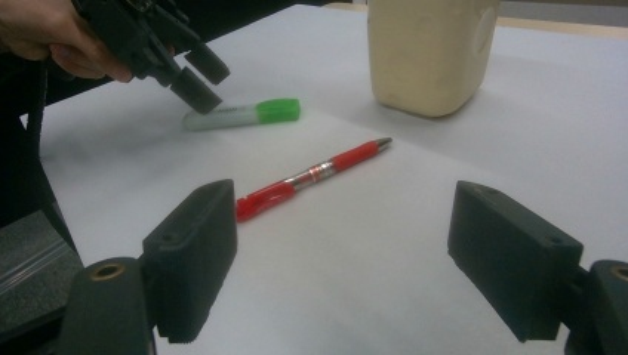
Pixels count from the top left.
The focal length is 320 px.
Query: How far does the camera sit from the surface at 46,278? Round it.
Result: Approximately 112 cm
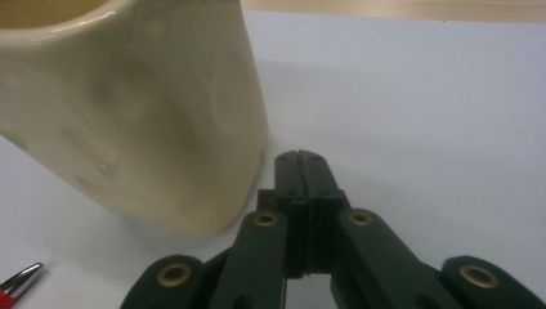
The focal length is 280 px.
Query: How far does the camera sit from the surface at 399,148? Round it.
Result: Approximately 16 cm
